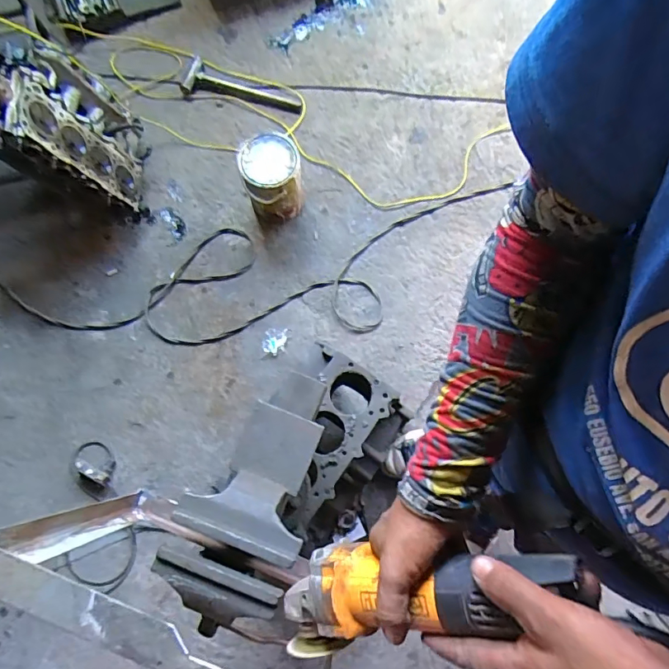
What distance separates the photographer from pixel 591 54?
20.7 centimetres

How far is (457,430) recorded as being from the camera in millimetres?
330

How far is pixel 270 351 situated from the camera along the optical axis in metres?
1.338

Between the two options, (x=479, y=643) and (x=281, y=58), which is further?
(x=281, y=58)

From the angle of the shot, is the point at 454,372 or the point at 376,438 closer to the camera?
the point at 454,372

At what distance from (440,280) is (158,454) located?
3.180 ft

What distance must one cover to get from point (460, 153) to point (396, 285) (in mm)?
490

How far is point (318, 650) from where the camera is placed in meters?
0.411

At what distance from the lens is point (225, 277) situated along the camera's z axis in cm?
142.7

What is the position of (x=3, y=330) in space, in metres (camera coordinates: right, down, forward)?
(-1.009, -0.010, 1.420)

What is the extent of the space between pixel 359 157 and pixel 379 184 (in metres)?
0.118

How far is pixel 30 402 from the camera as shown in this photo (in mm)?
1353

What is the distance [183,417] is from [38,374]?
18.21 inches

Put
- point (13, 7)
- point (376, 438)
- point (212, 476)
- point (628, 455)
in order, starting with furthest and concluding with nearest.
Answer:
point (13, 7), point (212, 476), point (376, 438), point (628, 455)

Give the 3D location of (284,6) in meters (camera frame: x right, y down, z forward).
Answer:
(-0.182, -1.189, 1.742)

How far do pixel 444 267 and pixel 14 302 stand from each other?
134.4 cm

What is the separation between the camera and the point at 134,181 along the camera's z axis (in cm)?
147.9

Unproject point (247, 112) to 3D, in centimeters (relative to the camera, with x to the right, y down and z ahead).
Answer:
(-29.7, -75.9, 163.1)

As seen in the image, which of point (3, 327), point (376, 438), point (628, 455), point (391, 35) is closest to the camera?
point (628, 455)

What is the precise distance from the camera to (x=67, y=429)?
133.7 centimetres

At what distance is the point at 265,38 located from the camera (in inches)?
67.55

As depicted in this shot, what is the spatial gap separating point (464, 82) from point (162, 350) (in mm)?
1318

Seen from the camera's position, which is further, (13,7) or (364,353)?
(13,7)
